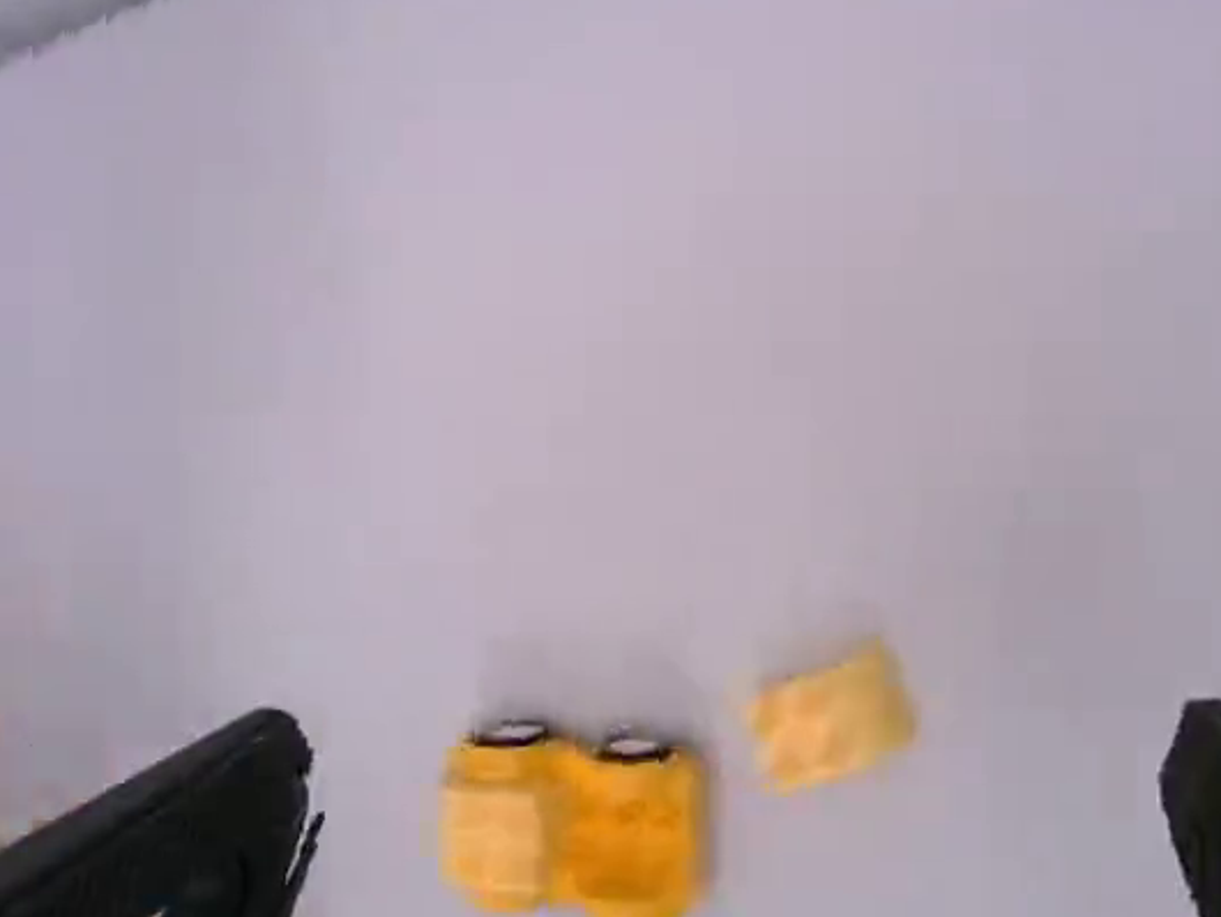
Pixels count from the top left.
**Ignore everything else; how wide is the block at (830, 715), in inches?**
1.4

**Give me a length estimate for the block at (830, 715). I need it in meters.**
0.053

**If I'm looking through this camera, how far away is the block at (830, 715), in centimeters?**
28.7

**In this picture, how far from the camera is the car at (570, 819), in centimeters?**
30.3

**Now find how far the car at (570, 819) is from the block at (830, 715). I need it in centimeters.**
9.6

